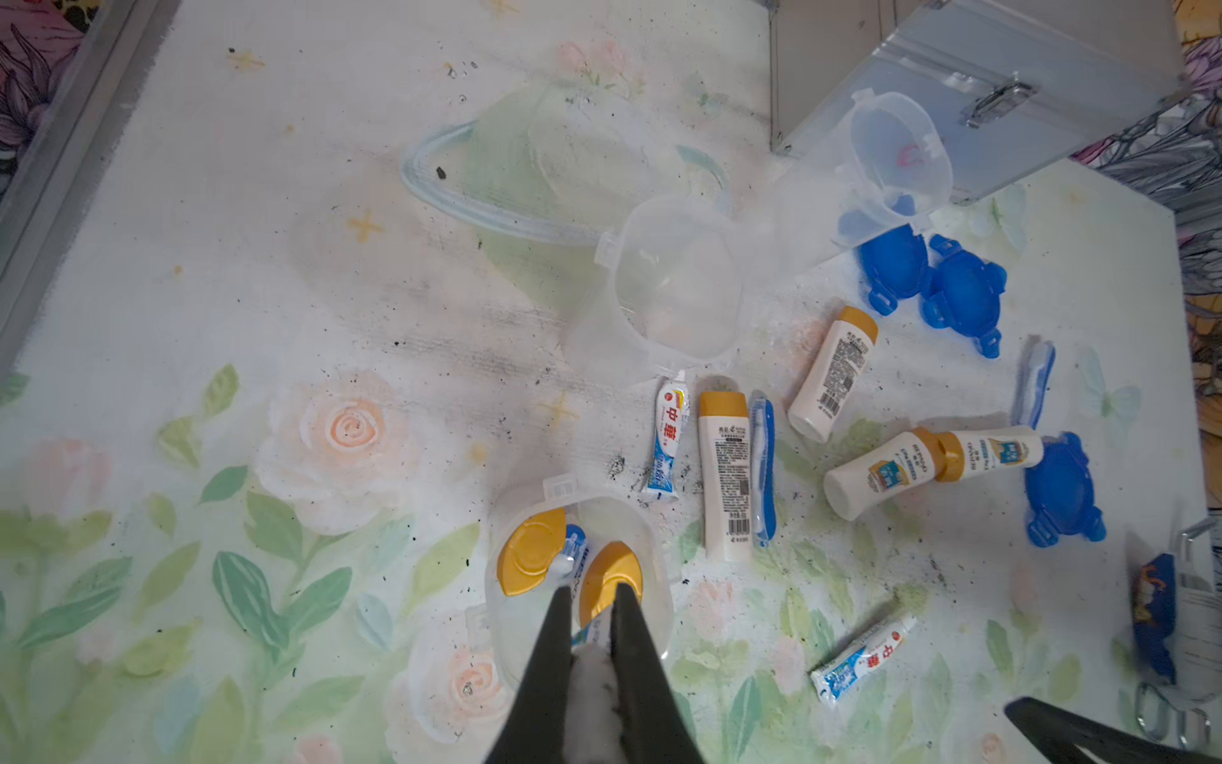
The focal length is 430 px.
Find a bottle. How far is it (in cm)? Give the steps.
Pixel: (850, 338)
Edges: (803, 435), (865, 312)
Apparent size = √((865 − 803)² + (435 − 312)²) = 138 px
True size ≈ 12.3 cm
Distance from the camera = focal length × true size / apparent size = 430 × 12.3 / 138 = 38.3 cm
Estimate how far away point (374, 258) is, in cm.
30.2
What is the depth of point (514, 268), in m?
0.328
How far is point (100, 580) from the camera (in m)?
0.236
